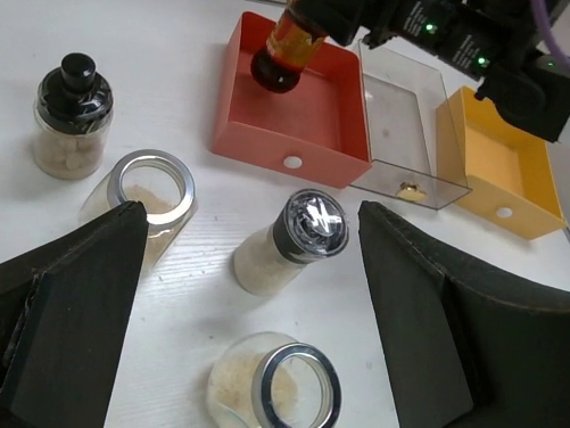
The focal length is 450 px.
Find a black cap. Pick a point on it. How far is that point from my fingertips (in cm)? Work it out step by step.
Where the fingertips would meet: at (251, 210), depth: about 14.9 cm
Black cap: at (75, 100), depth: about 35.4 cm
Forward = object depth - fingertip depth = 35.4 - 14.9 = 20.5 cm
Right of the fingertips: about -14.9 cm
Down from the fingertips: about -6.5 cm
Straight-line distance = sqrt(forward^2 + right^2 + down^2) = sqrt(20.5^2 + (-14.9)^2 + (-6.5)^2) = 26.2 cm
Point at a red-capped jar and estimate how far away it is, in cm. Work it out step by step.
Location: (280, 63)
Edges: (276, 22), (318, 47)
Size in pixels = sqrt((318 - 276)^2 + (47 - 22)^2) = 49 px
Real size: about 5.6 cm
Distance = focal length * real size / size in pixels = 450 * 5.6 / 49 = 51.4 cm
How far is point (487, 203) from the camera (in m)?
0.64
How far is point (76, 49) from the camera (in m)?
0.51
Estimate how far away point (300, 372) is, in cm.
34.3
